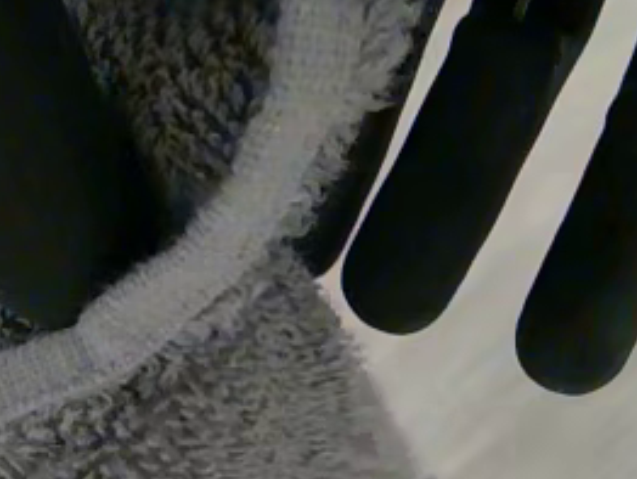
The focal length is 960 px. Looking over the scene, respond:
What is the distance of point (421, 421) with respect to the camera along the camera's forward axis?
605 mm

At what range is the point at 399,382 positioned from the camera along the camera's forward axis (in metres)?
0.623

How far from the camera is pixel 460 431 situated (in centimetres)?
58.9

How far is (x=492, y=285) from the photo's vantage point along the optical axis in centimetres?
61.1

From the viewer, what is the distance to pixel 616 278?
0.434 feet

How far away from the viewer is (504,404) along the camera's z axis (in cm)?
58.0

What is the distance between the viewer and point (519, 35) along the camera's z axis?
0.488 ft
